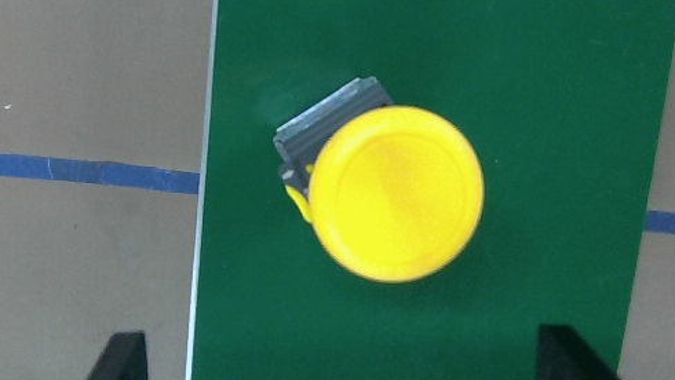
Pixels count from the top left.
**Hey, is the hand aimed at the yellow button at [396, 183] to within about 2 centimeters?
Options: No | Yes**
No

